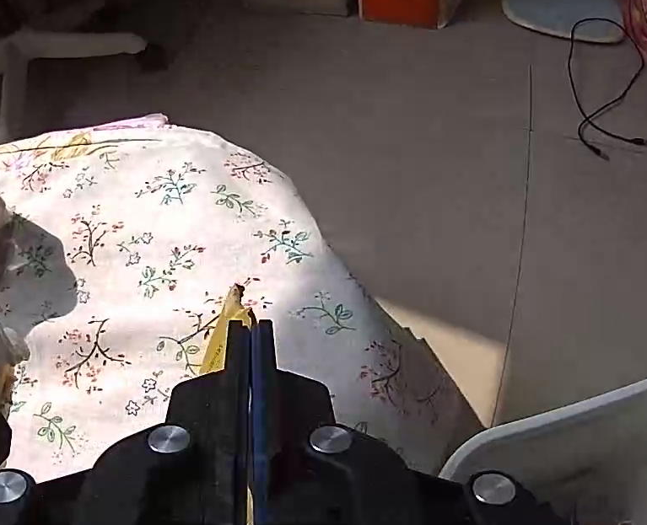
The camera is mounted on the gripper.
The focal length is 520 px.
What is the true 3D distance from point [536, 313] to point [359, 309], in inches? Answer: 14 in
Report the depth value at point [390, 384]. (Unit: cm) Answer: 30 cm
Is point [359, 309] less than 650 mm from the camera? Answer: Yes
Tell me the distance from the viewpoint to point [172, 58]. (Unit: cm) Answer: 99 cm
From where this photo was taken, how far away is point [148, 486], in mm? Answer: 69 mm
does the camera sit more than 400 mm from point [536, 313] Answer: Yes
